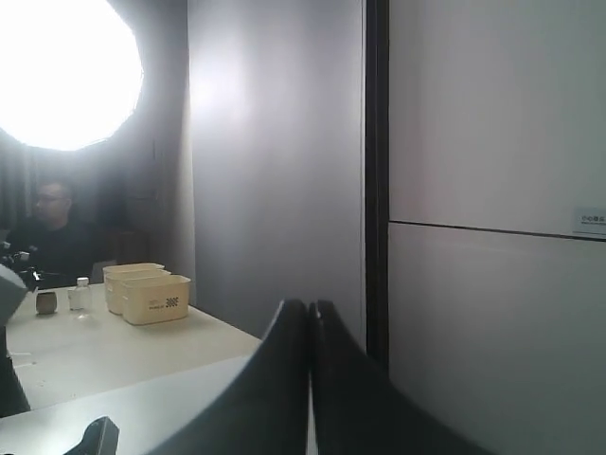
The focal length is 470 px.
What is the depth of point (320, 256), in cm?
180.7
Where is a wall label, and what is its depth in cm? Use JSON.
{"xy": [589, 221], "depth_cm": 114.7}
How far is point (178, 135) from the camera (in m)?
2.816
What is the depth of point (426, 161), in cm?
150.8
